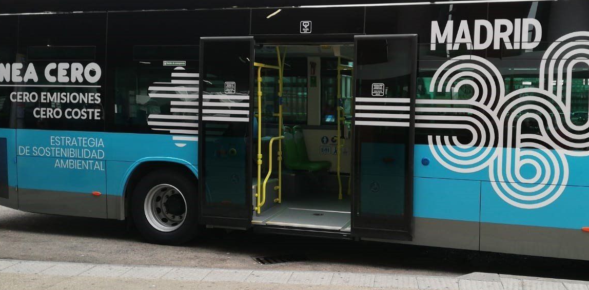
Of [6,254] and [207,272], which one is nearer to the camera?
[207,272]

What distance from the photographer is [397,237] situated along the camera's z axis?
6.33 m

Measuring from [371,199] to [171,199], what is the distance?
2.58 m

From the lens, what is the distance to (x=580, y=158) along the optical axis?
18.6 ft

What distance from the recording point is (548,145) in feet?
18.9

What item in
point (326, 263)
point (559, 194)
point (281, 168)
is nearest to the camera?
point (559, 194)

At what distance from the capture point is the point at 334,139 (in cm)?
905

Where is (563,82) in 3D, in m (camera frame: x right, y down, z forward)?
(2.53, -0.59, 5.65)

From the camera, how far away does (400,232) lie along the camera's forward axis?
634 centimetres

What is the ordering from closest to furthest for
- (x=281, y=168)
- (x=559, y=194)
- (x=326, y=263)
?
(x=559, y=194), (x=326, y=263), (x=281, y=168)

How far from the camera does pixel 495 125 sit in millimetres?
5895

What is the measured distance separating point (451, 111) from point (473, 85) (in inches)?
13.1

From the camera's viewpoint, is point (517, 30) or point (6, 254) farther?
point (6, 254)

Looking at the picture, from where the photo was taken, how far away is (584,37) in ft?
18.3

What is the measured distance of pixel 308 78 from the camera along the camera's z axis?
887 centimetres

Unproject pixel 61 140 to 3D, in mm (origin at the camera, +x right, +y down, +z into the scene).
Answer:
(-2886, -55, 7929)

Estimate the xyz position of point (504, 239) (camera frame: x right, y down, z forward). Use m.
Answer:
(2.09, 0.94, 6.05)

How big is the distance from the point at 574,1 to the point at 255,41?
3.31 m

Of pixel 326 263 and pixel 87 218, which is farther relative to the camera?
pixel 87 218

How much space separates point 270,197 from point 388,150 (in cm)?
206

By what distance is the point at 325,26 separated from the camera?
258 inches

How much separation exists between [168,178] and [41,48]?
7.72ft

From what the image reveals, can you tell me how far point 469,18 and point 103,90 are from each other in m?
4.37
